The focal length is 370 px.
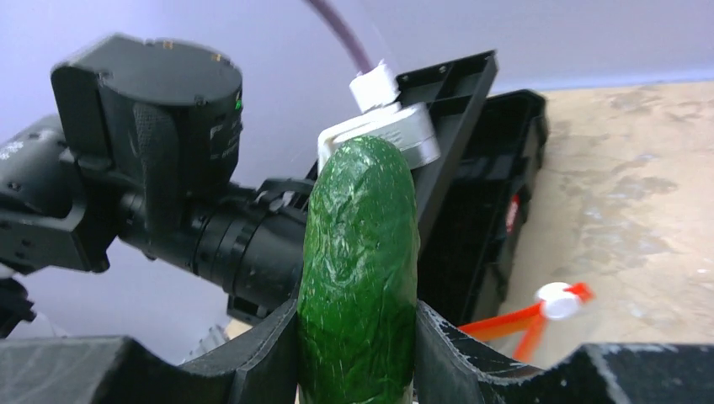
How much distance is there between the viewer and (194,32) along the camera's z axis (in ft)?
2.13

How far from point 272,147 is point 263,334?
0.72 meters

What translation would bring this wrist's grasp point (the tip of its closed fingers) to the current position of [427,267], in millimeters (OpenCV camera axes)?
(92, 49, 367)

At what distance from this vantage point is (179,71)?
0.15 m

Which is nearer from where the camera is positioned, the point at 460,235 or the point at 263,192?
the point at 263,192

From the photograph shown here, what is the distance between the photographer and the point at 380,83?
0.18m

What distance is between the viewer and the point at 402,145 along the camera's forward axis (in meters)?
0.15

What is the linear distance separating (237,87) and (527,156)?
1.213 feet

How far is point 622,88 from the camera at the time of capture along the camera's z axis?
557 mm

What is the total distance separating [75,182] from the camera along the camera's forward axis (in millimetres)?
175

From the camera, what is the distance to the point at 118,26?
1.926ft

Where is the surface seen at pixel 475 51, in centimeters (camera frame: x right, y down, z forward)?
(22.1, -30.8, 72.1)

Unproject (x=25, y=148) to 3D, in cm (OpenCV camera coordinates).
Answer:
(-18.0, -3.1, 19.2)

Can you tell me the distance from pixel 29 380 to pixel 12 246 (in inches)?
8.44

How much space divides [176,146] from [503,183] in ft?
1.57

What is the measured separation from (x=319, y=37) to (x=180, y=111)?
724 mm

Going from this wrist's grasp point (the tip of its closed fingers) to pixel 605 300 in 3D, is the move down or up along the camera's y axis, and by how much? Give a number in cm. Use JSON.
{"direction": "down", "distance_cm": 6.3}

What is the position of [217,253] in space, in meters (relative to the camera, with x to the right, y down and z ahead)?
(-0.076, 0.024, 0.190)

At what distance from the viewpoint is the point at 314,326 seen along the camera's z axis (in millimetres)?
114

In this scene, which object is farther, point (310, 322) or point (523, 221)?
point (523, 221)

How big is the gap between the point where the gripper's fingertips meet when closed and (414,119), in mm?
75

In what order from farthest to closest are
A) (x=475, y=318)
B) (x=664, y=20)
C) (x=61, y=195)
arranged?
(x=664, y=20), (x=475, y=318), (x=61, y=195)

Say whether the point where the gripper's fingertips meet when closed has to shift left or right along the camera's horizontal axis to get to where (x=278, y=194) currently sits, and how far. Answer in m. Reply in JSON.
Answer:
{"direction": "left", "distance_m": 0.045}

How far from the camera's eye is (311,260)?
0.389 ft

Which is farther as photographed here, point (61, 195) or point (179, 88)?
point (61, 195)

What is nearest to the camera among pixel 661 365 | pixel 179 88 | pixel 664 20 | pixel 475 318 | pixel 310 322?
pixel 661 365

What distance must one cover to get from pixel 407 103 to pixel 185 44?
39.3 centimetres
